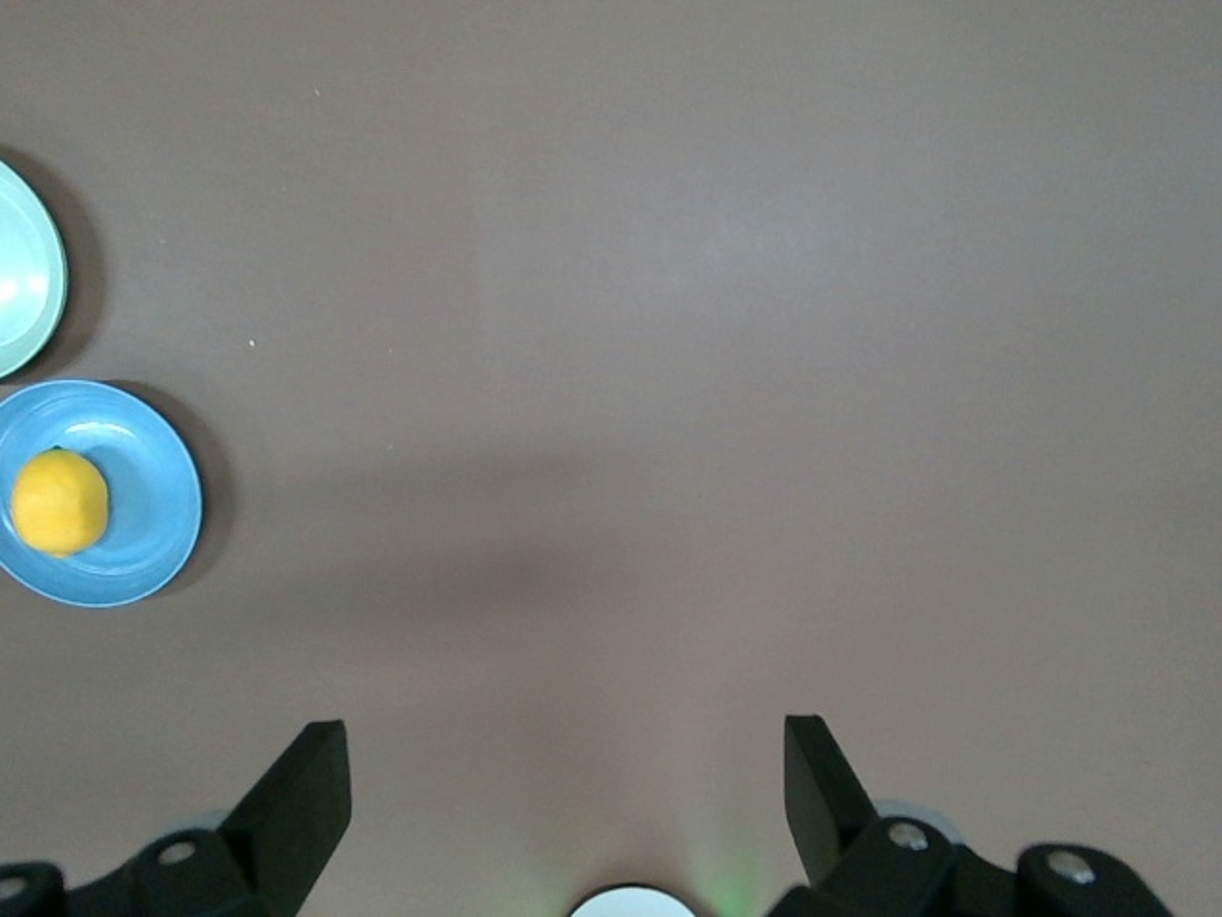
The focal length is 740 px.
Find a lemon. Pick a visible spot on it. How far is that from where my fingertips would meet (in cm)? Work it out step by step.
Where the fingertips would meet: pixel (567, 730), depth ≈ 16.4 cm
Lemon: pixel (62, 503), depth ≈ 58.5 cm
Forward = object depth - fingertip depth = 58.5 - 16.4 = 42.1 cm
Right of the fingertips ≈ -43.2 cm
Down from the fingertips ≈ -2.6 cm
Straight-line distance = √(forward² + right² + down²) = √(42.1² + (-43.2)² + (-2.6)²) = 60.4 cm
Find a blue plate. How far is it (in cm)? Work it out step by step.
Location: (165, 509)
Edges: (101, 383), (101, 606)
Size in pixels = 606 - 383 = 223 px
Actual size ≈ 19.7 cm
Distance from the camera = focal length · actual size / size in pixels = 740 · 19.7 / 223 = 65.4 cm
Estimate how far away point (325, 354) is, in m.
0.626
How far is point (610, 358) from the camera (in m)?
0.626
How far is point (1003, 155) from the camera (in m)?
0.595
